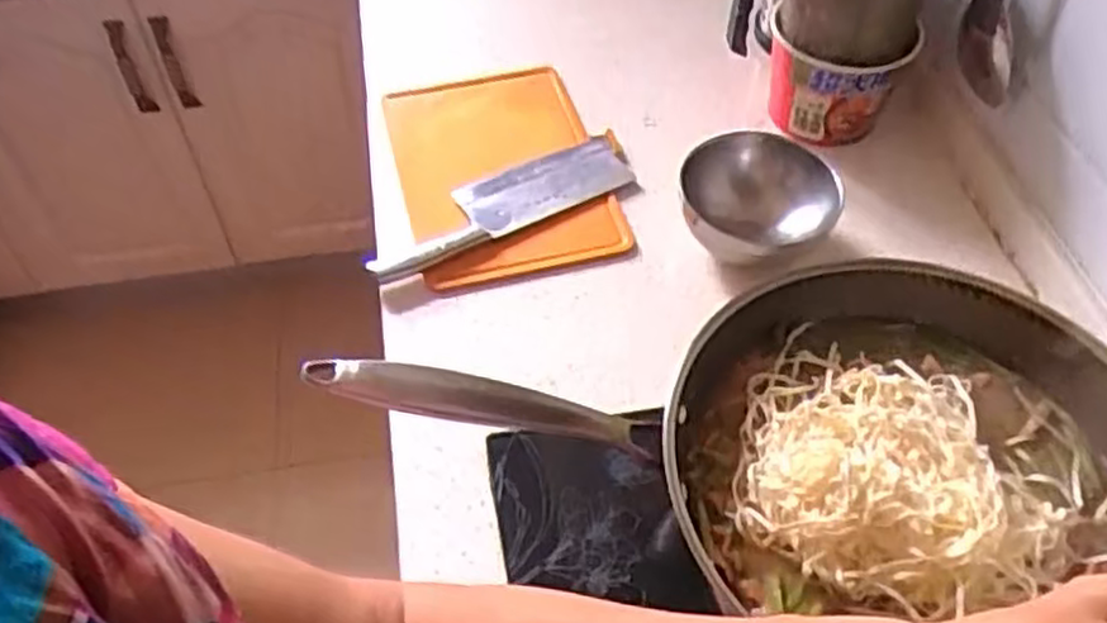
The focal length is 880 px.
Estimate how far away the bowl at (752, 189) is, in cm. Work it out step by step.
Endpoints: (679, 194), (845, 194)
Real size ≈ 15.3 cm
Size in the image = 845 - 679 = 166 px
Depth = focal length * real size / size in the image = 880 * 15.3 / 166 = 81.1 cm
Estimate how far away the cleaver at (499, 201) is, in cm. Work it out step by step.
Endpoints: (366, 269), (625, 159)
Real size ≈ 27.3 cm
Size in the image = sqrt((625 - 366)^2 + (269 - 159)^2) = 281 px
Depth = focal length * real size / size in the image = 880 * 27.3 / 281 = 85.5 cm
